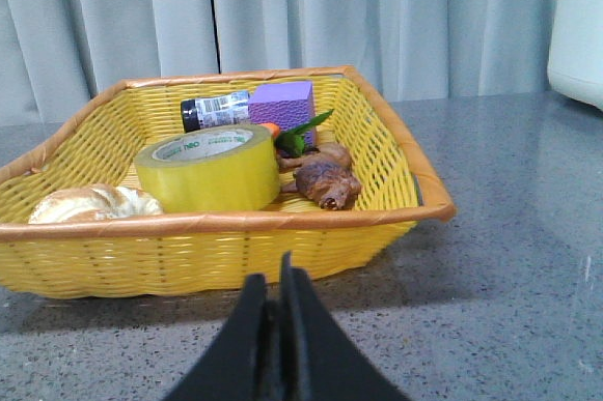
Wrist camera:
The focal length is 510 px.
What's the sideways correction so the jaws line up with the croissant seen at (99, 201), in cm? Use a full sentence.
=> The lateral move that lines the hand up with the croissant seen at (99, 201) is 11.0 cm to the left.
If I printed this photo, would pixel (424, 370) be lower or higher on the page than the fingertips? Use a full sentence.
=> In the photo, pixel (424, 370) appears lower than the fingertips.
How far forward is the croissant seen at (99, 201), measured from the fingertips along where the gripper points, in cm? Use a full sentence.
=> Only counting the approach direction, the croissant seen at (99, 201) is forward of the fingertip plane by 19.5 cm.
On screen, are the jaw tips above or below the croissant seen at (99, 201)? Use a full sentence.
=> The jaw tips appear below the croissant seen at (99, 201) in the photo.
